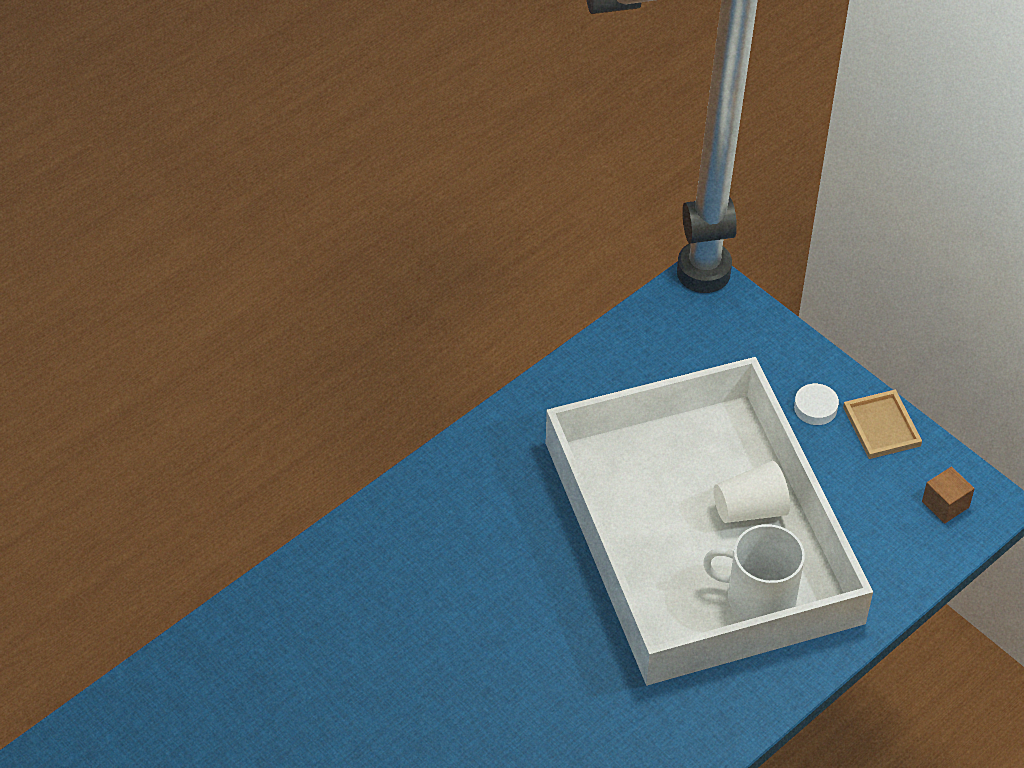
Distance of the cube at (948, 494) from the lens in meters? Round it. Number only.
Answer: 3.1
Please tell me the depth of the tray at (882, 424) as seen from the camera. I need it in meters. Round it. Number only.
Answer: 3.2
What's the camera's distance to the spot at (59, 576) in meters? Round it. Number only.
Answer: 4.0
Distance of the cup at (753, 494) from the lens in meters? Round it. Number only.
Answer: 3.0
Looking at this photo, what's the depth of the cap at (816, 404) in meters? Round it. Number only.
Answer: 3.2
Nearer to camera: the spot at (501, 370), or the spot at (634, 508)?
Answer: spot at (634, 508)
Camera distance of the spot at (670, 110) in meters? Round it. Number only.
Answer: 4.7
